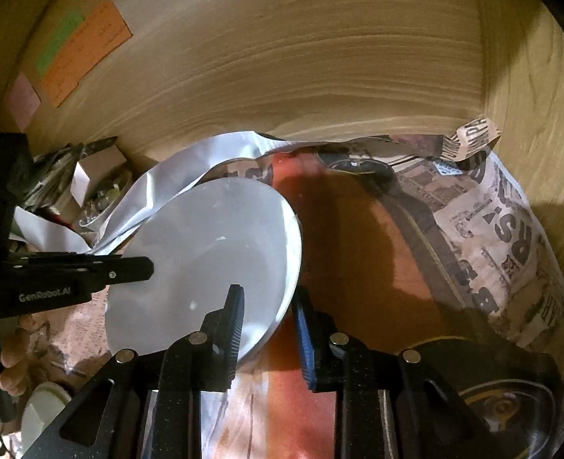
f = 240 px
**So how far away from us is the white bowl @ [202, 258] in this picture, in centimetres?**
It's roughly 17.3 cm from the lens.

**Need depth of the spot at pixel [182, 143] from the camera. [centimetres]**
Depth: 26.9 cm.

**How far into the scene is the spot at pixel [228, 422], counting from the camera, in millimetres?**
About 112 mm from the camera.

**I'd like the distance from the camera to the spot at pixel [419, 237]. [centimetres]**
16.2 cm.

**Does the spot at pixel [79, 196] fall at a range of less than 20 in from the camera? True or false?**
True

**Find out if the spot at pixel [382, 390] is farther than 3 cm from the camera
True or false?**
True

